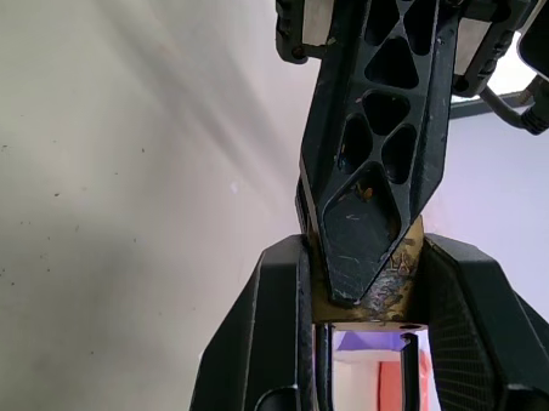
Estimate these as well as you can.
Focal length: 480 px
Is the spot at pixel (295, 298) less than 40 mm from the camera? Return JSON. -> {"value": false}
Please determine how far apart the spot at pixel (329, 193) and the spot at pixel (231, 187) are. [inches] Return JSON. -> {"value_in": 7.5}
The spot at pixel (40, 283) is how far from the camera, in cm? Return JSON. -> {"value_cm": 14.8}
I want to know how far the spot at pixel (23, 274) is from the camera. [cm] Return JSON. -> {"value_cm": 14.3}
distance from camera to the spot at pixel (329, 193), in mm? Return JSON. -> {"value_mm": 86}
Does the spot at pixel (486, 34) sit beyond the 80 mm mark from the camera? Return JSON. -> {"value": true}
